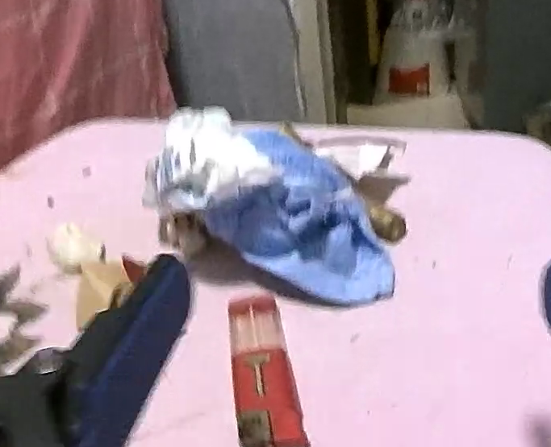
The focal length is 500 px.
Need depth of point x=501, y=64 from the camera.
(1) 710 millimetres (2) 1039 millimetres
2
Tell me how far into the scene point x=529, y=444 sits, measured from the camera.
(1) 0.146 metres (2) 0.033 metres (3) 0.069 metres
1
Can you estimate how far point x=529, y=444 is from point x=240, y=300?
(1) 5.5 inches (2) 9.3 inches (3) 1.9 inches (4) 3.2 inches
1
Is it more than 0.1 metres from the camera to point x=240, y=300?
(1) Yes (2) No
1
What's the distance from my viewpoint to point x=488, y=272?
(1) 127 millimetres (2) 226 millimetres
2
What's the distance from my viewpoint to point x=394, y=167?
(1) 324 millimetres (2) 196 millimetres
1
